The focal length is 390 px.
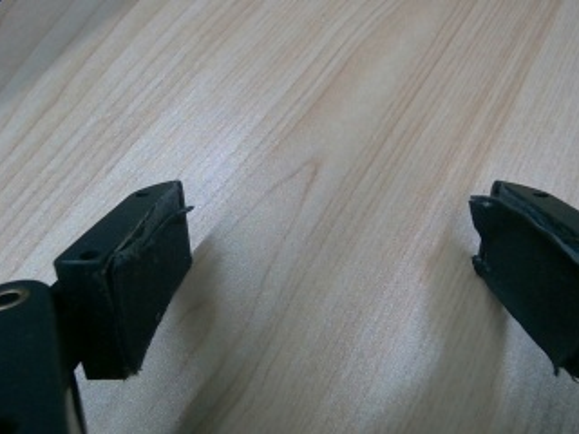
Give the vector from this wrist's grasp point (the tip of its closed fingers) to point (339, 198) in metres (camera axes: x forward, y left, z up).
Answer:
(0.003, -0.004, 0.001)

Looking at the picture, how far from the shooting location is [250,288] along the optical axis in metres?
0.101

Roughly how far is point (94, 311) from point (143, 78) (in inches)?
3.59

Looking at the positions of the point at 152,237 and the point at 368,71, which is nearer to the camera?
the point at 152,237

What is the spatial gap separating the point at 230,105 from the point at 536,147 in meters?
0.095

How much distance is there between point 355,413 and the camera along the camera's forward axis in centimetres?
8.7

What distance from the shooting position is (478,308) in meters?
0.096

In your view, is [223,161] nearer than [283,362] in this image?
No

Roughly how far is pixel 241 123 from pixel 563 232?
0.090 m

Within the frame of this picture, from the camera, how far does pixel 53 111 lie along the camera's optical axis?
4.97 inches

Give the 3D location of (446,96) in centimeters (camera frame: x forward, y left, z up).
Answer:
(12.4, -5.1, 3.9)

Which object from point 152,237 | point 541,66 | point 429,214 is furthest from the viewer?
point 541,66

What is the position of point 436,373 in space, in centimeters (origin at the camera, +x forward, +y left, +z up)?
(9.0, -3.5, -3.7)

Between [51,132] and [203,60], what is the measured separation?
2.07 inches

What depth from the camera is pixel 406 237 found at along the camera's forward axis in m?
0.105

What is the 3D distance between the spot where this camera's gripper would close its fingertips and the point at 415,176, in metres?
0.028

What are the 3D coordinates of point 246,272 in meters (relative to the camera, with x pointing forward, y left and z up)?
(0.102, 0.011, -0.014)

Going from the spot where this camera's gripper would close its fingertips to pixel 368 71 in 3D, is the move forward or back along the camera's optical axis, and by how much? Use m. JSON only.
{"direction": "forward", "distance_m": 0.022}

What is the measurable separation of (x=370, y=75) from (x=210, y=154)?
2.30 inches

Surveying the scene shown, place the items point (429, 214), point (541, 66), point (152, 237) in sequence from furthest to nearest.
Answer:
point (541, 66) → point (429, 214) → point (152, 237)

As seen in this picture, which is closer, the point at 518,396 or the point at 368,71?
the point at 518,396

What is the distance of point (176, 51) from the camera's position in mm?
135

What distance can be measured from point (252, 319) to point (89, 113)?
3.29 inches

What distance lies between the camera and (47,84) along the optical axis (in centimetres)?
13.1

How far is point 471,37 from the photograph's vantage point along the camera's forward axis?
0.442 feet

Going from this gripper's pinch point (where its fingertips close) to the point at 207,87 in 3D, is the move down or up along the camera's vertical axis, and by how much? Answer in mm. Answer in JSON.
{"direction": "up", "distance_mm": 37}

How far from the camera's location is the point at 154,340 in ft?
0.315
